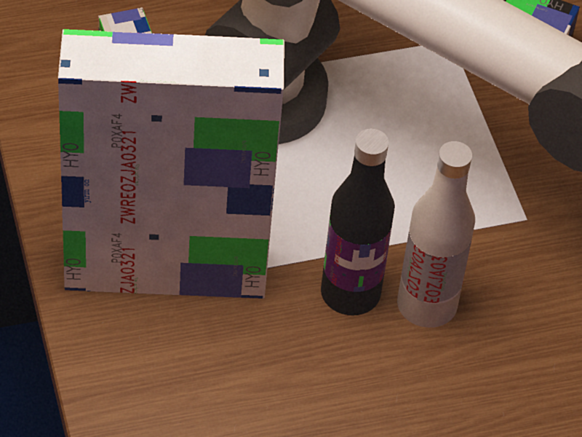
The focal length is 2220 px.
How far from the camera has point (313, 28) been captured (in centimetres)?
223.1

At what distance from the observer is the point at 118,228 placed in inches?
82.32

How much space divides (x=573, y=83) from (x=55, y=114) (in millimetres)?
581

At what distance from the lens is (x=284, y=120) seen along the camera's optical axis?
227.6 centimetres

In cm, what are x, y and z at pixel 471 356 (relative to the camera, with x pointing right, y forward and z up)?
(17.6, 215.4, -13.4)

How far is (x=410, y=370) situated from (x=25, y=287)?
116.7 centimetres

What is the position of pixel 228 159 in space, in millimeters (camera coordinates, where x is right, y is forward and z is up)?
(-56, 2009, 54)

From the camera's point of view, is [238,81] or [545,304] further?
[545,304]

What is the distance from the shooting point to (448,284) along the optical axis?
2.119 metres

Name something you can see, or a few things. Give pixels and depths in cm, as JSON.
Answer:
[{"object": "box", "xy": [168, 162], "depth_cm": 201.3}]

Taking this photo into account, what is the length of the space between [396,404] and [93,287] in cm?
31.7

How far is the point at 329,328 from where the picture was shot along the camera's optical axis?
216.4 cm

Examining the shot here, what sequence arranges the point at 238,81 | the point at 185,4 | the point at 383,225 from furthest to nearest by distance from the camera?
the point at 185,4
the point at 383,225
the point at 238,81

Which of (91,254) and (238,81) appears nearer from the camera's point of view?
(238,81)

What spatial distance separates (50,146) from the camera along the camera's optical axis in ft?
7.487

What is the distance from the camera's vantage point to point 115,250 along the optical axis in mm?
2118

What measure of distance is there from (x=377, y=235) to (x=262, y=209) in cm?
11.1

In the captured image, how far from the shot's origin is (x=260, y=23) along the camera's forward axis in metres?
2.191
